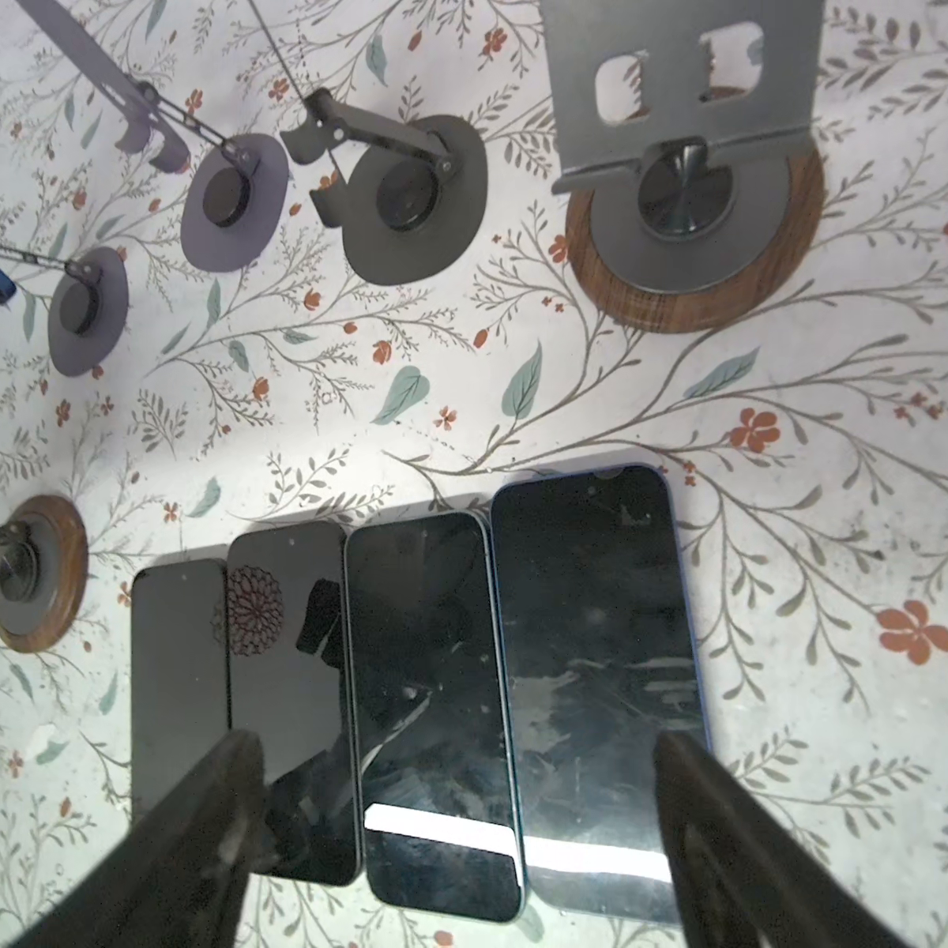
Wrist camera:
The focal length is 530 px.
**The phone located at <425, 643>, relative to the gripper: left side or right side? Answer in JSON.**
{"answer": "left"}

